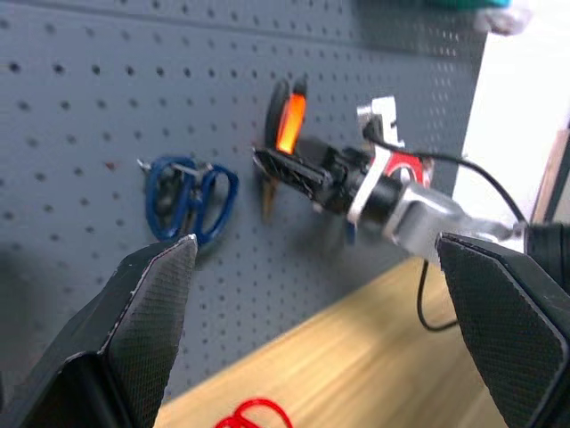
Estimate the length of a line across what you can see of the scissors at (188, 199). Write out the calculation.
True size: about 7.8 cm
Opposite edges: (146, 195), (232, 205)
Size in the image = sqrt((232 - 146)^2 + (205 - 195)^2) = 87 px
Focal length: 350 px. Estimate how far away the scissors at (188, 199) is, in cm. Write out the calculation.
Distance = focal length * true size / size in the image = 350 * 7.8 / 87 = 31.4 cm
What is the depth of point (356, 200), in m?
0.335
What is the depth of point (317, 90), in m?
0.397
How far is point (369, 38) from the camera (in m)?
0.432
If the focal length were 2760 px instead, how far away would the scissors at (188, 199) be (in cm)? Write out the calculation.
Distance = focal length * true size / size in the image = 2760 * 7.8 / 87 = 247.4 cm
